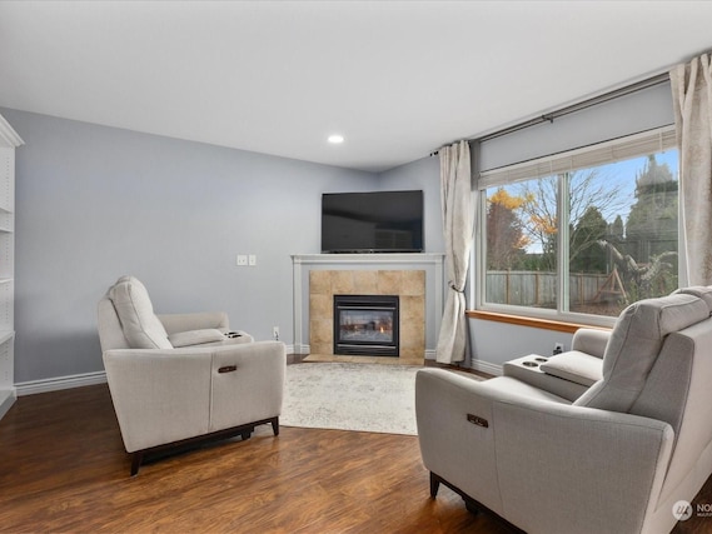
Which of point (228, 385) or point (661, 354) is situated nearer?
point (661, 354)

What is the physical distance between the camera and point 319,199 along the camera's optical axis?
15.8ft

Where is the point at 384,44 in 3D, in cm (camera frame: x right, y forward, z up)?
(17, 217, 128)

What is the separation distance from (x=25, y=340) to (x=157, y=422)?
2085mm

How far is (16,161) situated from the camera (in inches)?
128

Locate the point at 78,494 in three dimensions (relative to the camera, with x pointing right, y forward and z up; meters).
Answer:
(-1.32, 1.87, -1.09)

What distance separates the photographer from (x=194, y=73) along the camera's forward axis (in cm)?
255

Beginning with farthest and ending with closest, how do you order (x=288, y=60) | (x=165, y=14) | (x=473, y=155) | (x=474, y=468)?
(x=473, y=155) > (x=288, y=60) > (x=165, y=14) > (x=474, y=468)

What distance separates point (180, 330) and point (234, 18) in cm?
257

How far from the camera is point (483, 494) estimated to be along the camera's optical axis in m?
1.45

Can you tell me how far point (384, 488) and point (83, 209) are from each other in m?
3.45

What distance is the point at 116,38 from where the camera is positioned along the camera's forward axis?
7.12ft

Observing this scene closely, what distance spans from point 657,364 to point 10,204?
4.22 meters

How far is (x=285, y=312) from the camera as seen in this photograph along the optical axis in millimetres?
4555

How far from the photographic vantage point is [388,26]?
6.62 ft

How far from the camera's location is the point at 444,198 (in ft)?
13.4

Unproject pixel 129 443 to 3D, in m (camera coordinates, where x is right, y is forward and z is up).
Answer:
(-1.17, 2.02, -0.92)

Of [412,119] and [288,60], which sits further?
[412,119]

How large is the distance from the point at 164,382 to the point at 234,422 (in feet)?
1.57

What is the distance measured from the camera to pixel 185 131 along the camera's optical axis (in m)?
3.69

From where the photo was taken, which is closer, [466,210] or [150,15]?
[150,15]

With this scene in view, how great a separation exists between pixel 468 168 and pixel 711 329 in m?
2.93

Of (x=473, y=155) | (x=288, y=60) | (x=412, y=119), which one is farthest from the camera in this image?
(x=473, y=155)
